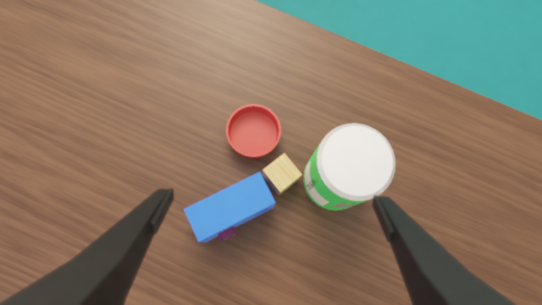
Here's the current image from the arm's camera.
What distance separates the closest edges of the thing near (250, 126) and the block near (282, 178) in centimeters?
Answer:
1.3
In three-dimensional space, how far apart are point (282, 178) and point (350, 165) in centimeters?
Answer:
9.7
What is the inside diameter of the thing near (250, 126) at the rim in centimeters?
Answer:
6.0
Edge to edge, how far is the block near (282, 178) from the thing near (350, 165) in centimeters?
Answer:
0.5
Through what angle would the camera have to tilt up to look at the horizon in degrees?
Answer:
76
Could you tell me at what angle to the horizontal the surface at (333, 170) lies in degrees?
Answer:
0
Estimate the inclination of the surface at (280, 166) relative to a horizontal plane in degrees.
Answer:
0
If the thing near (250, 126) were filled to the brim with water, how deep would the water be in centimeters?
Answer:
1.6
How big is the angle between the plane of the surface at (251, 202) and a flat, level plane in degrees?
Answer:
0
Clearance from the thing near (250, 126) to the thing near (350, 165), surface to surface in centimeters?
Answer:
4.2
